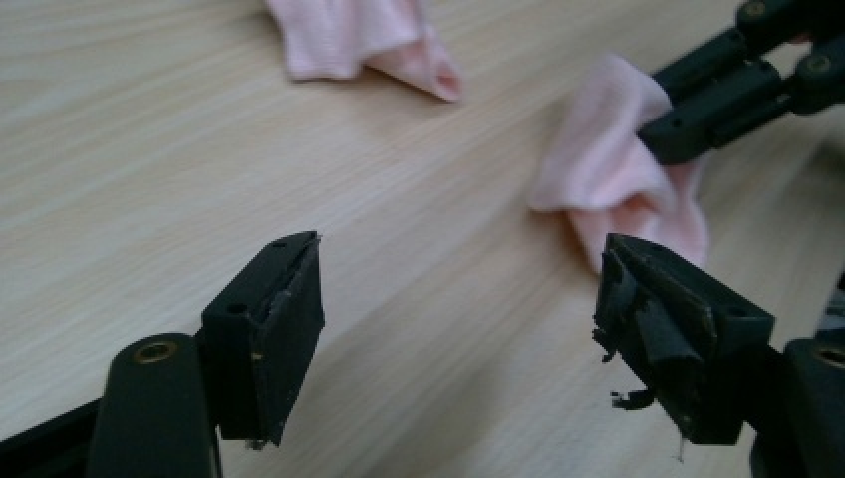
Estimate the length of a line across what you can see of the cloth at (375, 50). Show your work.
Actual size ~ 6.1 cm
Opposite edges: (287, 50), (445, 50)
Apparent size = 445 - 287 = 158 px
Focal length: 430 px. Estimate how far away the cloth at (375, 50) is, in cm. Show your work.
Depth = focal length * actual size / apparent size = 430 * 6.1 / 158 = 16.6 cm
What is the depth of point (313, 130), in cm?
15.9
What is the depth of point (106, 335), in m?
0.110
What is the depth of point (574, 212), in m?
0.146
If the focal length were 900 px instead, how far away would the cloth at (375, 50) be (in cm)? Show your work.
Depth = focal length * actual size / apparent size = 900 * 6.1 / 158 = 34.7 cm
